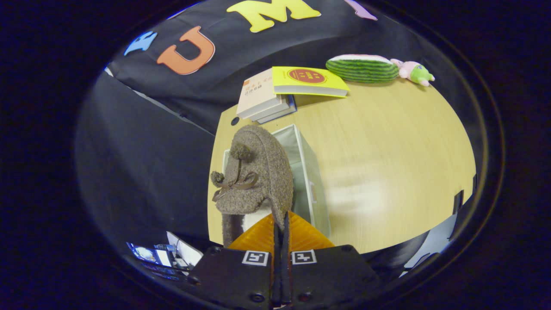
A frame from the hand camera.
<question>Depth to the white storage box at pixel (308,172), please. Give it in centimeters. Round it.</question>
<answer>Looks like 23 cm.</answer>
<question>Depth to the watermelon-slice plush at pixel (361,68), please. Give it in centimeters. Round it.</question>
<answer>Looks like 32 cm.</answer>
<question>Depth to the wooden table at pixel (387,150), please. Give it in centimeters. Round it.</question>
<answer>Looks like 31 cm.</answer>
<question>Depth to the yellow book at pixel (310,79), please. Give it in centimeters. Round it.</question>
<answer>Looks like 41 cm.</answer>
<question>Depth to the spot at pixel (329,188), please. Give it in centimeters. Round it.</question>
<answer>Looks like 35 cm.</answer>
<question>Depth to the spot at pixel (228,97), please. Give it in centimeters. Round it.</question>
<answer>Looks like 74 cm.</answer>
